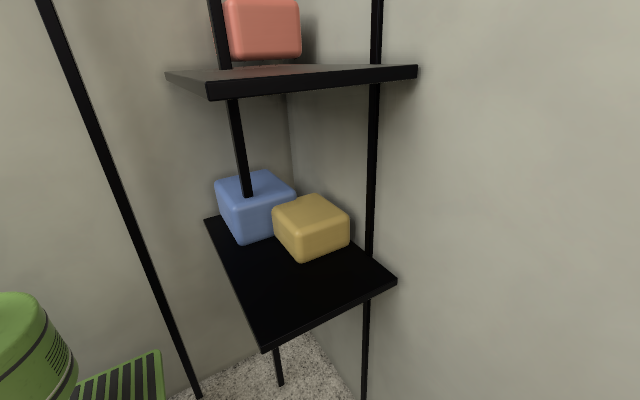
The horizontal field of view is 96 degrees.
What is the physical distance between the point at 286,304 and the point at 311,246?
21.1 cm

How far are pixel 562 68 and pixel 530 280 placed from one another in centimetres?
36.8

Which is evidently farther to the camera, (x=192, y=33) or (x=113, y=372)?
(x=113, y=372)

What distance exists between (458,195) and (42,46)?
3.993ft

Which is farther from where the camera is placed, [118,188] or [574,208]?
[118,188]

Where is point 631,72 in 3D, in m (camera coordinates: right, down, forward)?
(0.393, -0.161, 0.366)

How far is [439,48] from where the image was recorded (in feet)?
1.91

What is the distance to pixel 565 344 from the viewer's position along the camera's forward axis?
52.2 cm

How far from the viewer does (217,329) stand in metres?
1.55

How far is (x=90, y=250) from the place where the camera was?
1106 millimetres

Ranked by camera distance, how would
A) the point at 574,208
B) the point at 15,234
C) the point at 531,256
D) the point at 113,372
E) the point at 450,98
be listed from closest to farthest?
the point at 574,208, the point at 531,256, the point at 450,98, the point at 15,234, the point at 113,372

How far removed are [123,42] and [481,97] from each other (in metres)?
1.06

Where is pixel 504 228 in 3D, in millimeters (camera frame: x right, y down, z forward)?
(359, 56, 564)

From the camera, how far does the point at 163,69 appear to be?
3.325ft

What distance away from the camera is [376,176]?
86.8 centimetres

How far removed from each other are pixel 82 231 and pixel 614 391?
149.7 cm

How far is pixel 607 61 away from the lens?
1.252 ft

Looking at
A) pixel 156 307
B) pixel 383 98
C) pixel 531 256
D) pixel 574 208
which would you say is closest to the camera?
pixel 574 208

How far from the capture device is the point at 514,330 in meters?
0.60

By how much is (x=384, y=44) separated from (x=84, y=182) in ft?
3.55

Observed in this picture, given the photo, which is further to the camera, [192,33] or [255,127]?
[255,127]

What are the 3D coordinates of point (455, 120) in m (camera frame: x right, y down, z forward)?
(0.278, -0.163, 0.594)

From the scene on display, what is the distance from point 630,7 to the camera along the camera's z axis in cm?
35.2
